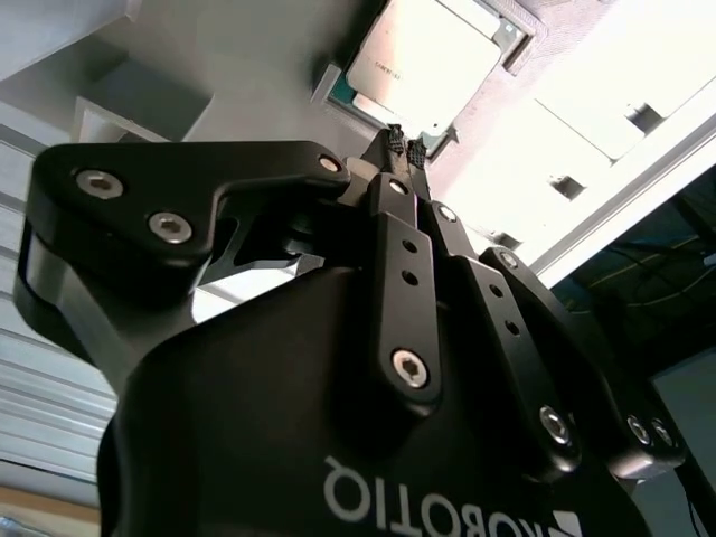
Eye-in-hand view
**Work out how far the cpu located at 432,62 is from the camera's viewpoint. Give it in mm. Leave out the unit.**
154

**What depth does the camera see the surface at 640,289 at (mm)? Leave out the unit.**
1381

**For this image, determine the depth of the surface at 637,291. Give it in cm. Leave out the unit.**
138

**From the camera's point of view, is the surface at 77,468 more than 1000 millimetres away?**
No

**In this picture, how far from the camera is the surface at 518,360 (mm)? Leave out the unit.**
87

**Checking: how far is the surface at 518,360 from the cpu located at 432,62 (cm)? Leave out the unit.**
11

